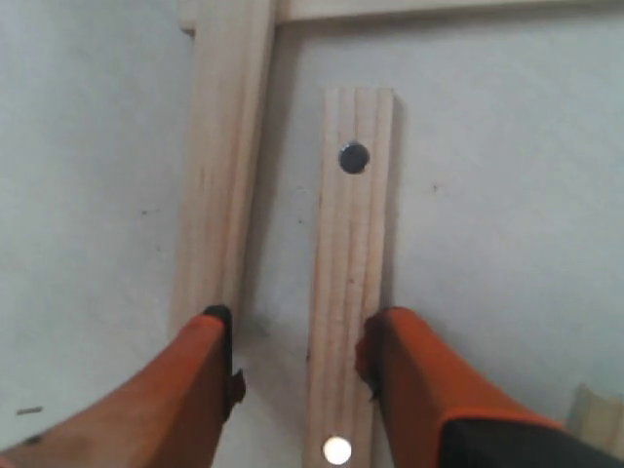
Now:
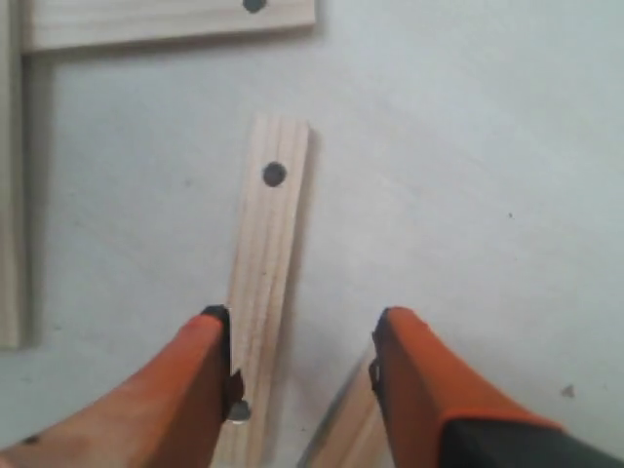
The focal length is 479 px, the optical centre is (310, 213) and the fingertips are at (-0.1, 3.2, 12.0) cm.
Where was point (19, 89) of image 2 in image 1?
[268, 62]
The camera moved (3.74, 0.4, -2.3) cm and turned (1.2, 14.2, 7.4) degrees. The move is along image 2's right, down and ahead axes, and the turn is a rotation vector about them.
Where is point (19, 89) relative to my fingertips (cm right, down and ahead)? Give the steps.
In image 1: (268, 62)
Lens distortion: small
Without the rotation = (268, 62) rotated by (-1.2, -14.2, -7.4) degrees = (124, 79)
Parallax in x = 124 - 19 = 105 px
Pixels from centre = 124 - 310 = -186 px
Depth = (focal length * move right - pixels from centre * move ahead) / parallax = (479 * 3.74 - (-186) * (-2.3)) / 105 = (1791.46 - 427.8) / 105 = 1363.66 / 105 = 13.0 cm
Right of the camera = (x - centre x) * depth / focal length = (19 - 310) * 13.0 / 479 = -7.9 cm
Down from the camera = (y - centre y) * depth / focal length = (89 - 213) * 13.0 / 479 = -3.4 cm
Offset = (right, down, depth) - fingertips = (-7.9, -3.4, 13.0) - (-0.1, 3.2, 12.0) = (-7.8, -6.6, 1.0) cm
Is that point where the fingertips would close? no
